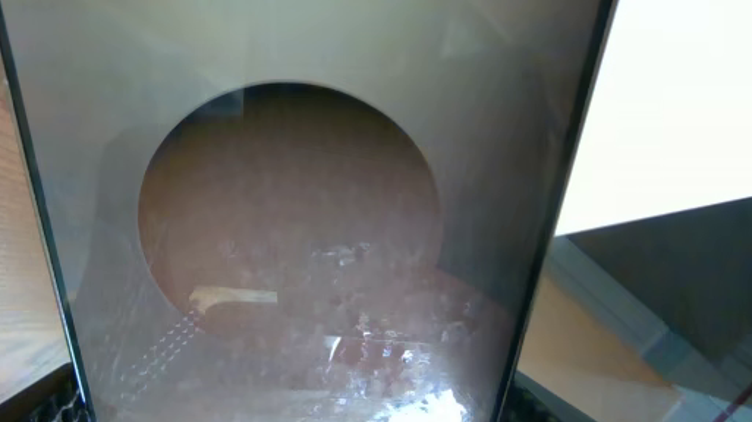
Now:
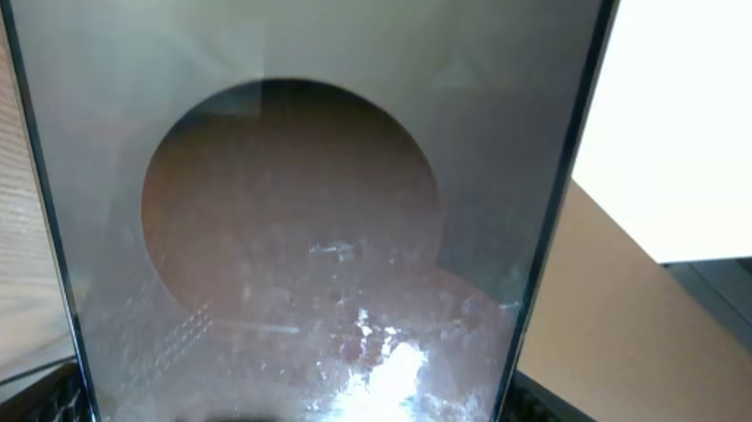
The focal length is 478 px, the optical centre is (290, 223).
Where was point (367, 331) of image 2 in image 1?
moved
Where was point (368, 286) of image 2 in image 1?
moved
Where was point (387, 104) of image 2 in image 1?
moved
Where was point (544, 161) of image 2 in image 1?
moved
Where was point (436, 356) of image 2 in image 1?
moved
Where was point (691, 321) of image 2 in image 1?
[538, 286]
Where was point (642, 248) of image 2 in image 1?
hidden
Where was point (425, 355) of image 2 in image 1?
moved
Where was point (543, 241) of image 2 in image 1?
on the gripper
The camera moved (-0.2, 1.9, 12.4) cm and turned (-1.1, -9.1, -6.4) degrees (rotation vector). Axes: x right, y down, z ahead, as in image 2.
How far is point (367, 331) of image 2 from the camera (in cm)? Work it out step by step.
Same point in image 1: it moved, so can't triangulate
Depth ≈ 8.5 cm
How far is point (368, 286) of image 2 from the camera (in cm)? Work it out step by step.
Same point in image 1: it moved, so can't triangulate
Depth ≈ 8.2 cm
